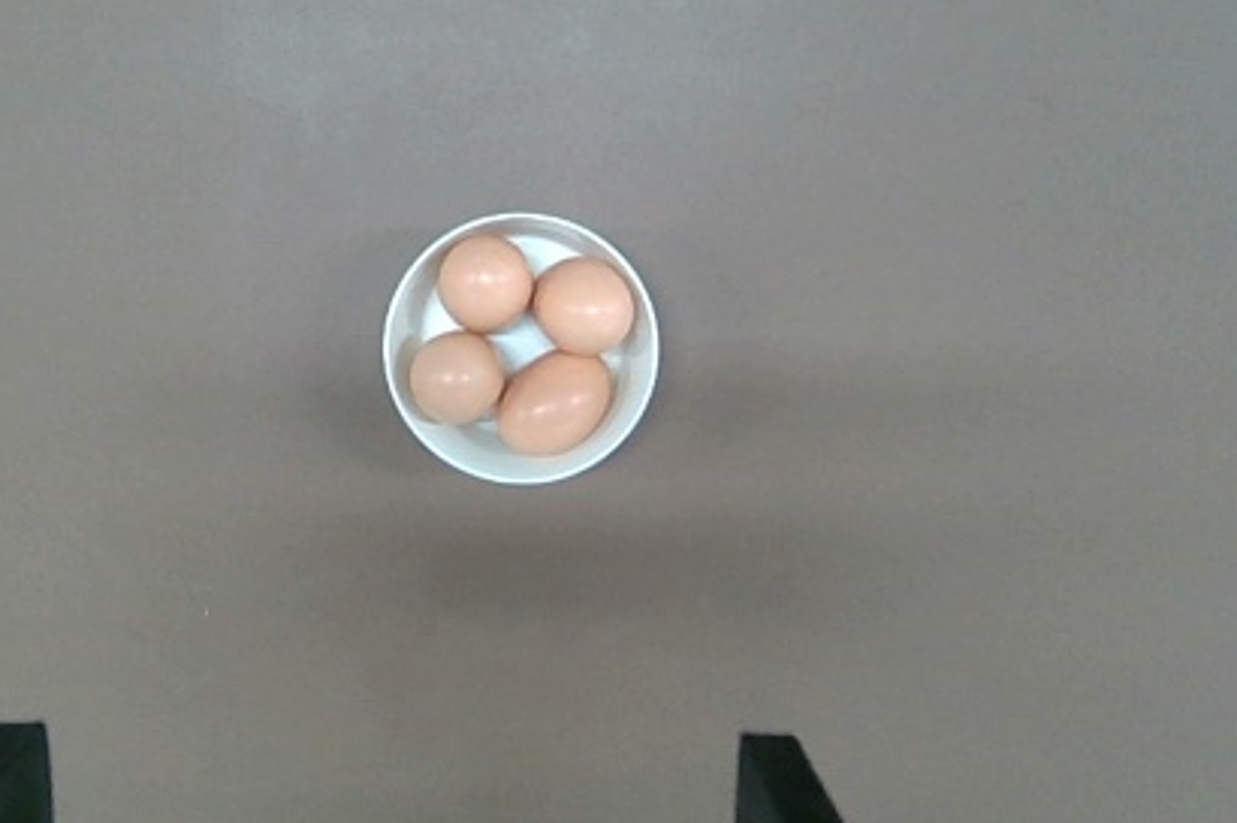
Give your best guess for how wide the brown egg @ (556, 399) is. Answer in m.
Looks like 0.046 meters.

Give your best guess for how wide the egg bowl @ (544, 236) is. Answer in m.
Looks like 0.120 meters.

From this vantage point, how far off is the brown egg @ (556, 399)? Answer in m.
Roughly 0.505 meters.

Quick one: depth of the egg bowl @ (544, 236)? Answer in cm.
Around 52.2 centimeters.

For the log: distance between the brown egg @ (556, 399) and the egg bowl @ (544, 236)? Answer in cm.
My estimate is 7.4 centimeters.

